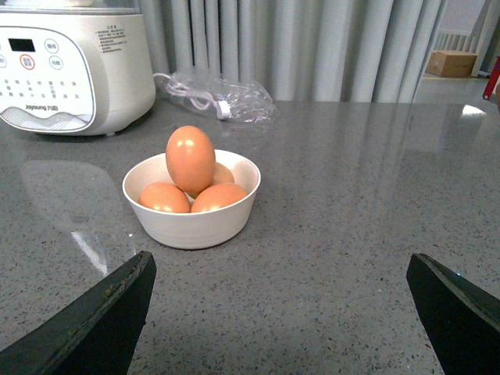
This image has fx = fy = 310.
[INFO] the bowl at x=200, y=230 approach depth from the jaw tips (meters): 0.115
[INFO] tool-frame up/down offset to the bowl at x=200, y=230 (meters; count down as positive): 0.075
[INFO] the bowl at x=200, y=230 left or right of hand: left
